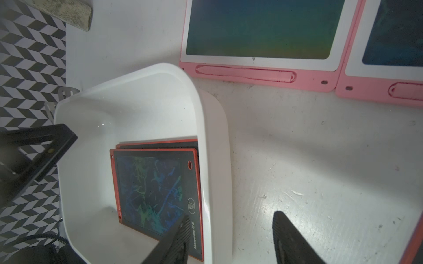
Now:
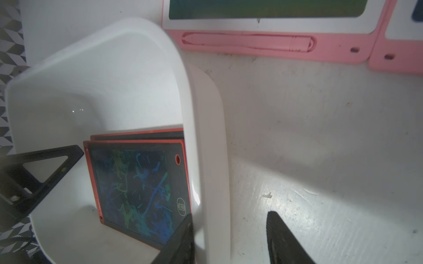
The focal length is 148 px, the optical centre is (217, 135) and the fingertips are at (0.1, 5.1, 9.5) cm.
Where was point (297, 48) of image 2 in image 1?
[282, 79]
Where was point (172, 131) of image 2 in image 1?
[186, 141]
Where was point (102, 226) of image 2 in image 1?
[120, 225]
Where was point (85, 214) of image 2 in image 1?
[106, 215]
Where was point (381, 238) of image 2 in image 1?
[354, 232]
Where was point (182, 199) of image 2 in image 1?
[193, 199]
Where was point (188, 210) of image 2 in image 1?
[198, 209]
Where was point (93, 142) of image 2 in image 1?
[118, 150]
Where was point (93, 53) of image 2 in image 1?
[130, 84]
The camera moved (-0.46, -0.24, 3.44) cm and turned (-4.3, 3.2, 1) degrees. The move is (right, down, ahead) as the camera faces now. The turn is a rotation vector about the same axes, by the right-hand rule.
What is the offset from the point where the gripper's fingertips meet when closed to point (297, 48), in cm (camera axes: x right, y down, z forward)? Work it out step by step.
Same point in image 1: (282, 79)
Lens distortion: small
Corrected for the turn = (282, 79) rotated by (4.3, -3.2, -1) degrees = (273, 66)
Shift in x = 273 - 297 = -24 px
Pixels from centre = 273 - 217 = 56 px
Depth = (focal length * move right - pixels from centre * move ahead) / shift = (148 * (-0.46) - 56 * 3.44) / (-24) = (-68.08 - 192.64) / (-24) = -260.72 / (-24) = 10.9 cm
Right of the camera ~ 5.8 cm
Down from the camera ~ -6.1 cm
From the fingertips = (right, down, depth) - fingertips = (5.8, -6.1, 10.9) - (0.1, 5.1, 9.5) = (5.7, -11.2, 1.4) cm
Is that point where the fingertips would close? no
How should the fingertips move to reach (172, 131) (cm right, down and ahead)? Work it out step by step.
Same point in image 1: (186, 141)
Lens distortion: small
Corrected for the turn = (186, 141) rotated by (4.3, -3.2, -1) degrees = (177, 131)
Shift in x = 177 - 172 = 5 px, too small to triangulate
Depth by eye ~ 15.2 cm
Right of the camera = (x - centre x) * depth / focal length = (172 - 217) * 15.2 / 148 = -4.6 cm
Down from the camera = (y - centre y) * depth / focal length = (131 - 135) * 15.2 / 148 = -0.4 cm
From the fingertips = (right, down, depth) - fingertips = (-4.6, -0.4, 15.2) - (0.1, 5.1, 9.5) = (-4.7, -5.5, 5.7) cm
Is that point where the fingertips would close? no
